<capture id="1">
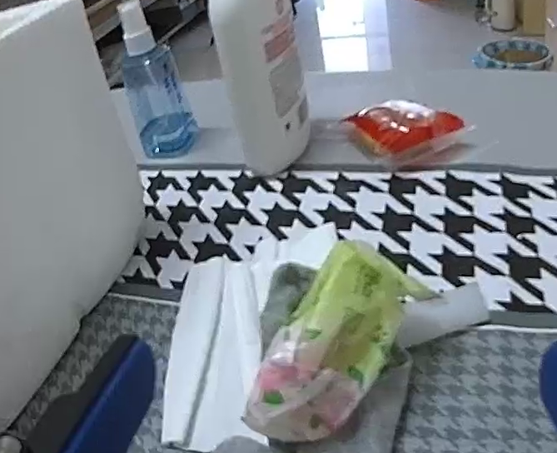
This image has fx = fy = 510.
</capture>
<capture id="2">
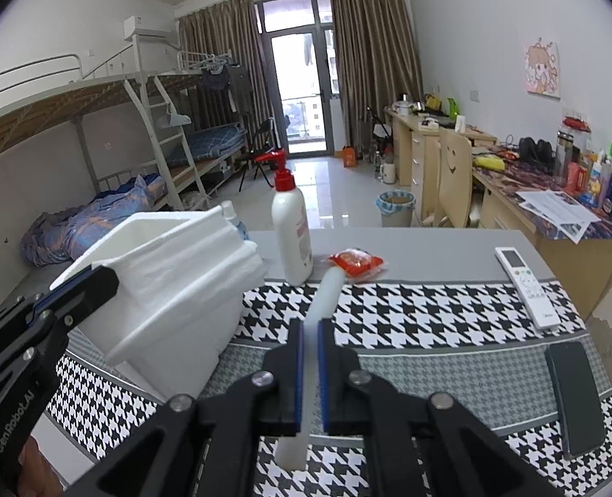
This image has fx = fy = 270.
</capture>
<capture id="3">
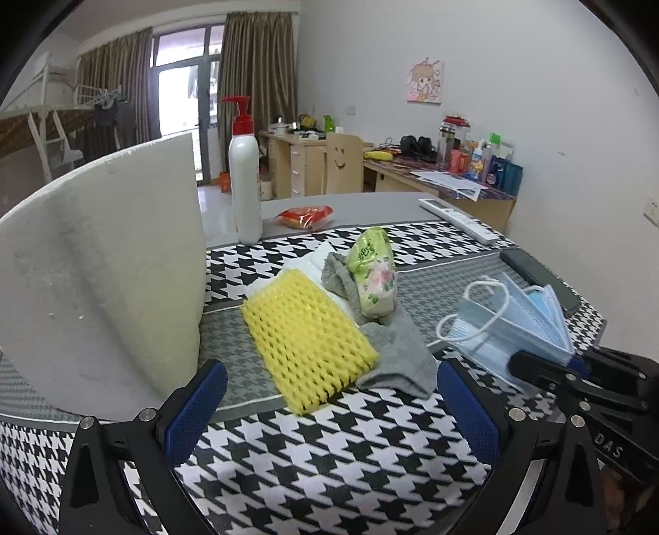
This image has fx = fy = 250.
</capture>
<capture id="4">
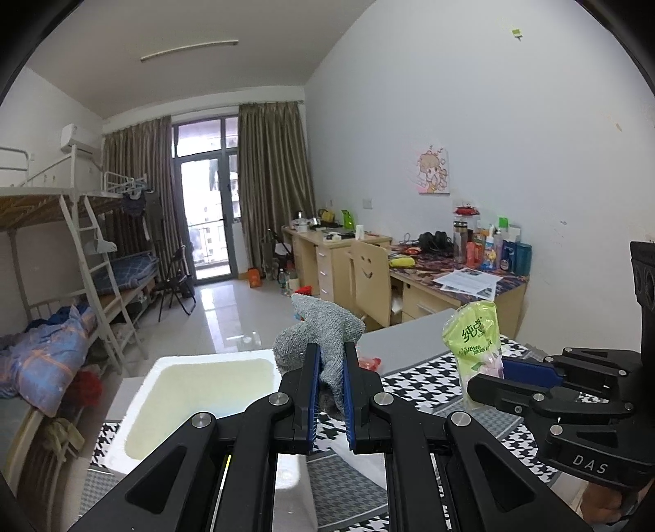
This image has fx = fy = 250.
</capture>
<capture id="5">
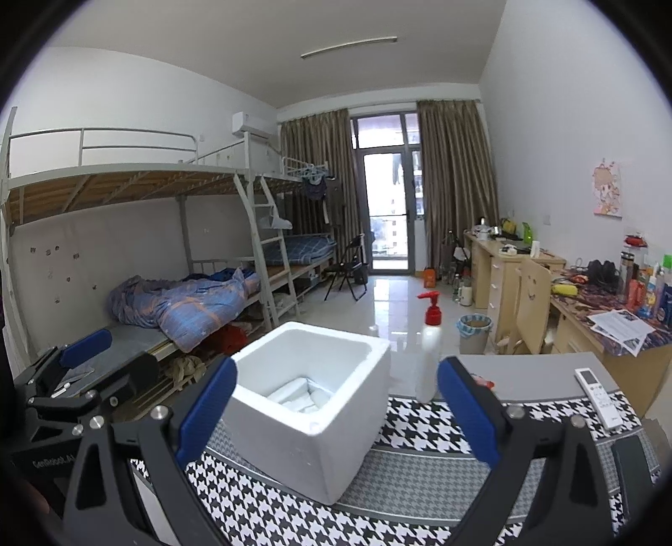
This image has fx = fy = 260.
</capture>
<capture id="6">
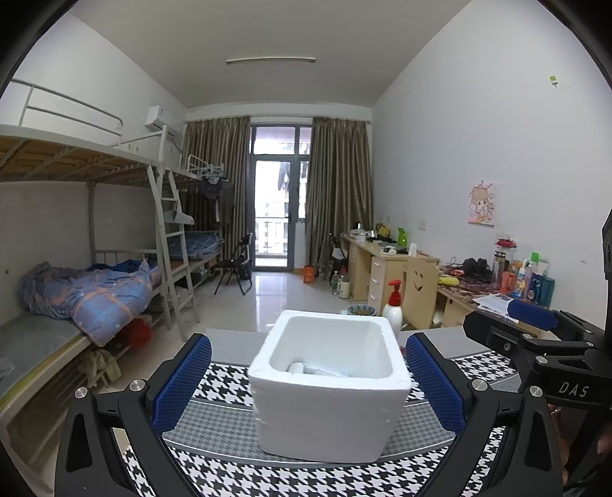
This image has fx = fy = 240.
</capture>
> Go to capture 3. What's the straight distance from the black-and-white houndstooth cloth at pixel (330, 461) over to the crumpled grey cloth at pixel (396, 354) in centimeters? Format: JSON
{"answer_cm": 8.8}
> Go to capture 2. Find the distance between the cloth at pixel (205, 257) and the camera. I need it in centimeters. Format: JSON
{"answer_cm": 15.0}
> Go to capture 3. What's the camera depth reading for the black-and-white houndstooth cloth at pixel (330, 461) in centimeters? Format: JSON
{"answer_cm": 12.7}
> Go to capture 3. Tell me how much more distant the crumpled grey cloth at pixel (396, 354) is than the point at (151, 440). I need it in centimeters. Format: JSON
{"answer_cm": 12.6}
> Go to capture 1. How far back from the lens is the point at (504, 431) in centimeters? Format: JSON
{"answer_cm": 18.0}
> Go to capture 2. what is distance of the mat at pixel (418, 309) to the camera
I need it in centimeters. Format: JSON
{"answer_cm": 33.4}
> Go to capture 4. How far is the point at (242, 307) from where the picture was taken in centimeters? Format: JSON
{"answer_cm": 272.7}
